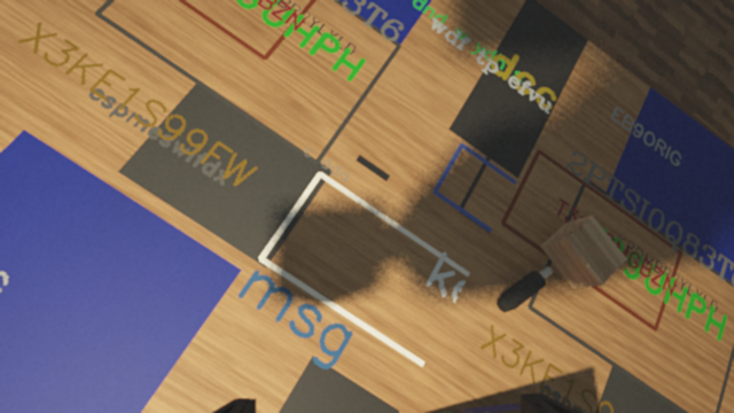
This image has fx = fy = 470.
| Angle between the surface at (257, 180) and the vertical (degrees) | 90 |
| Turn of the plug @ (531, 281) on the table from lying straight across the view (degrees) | 33 |
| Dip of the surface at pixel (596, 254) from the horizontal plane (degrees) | 0 |
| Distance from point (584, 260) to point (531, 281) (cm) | 3.3 |
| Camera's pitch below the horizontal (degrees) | 70 |
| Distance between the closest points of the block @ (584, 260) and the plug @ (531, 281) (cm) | 0.8 |
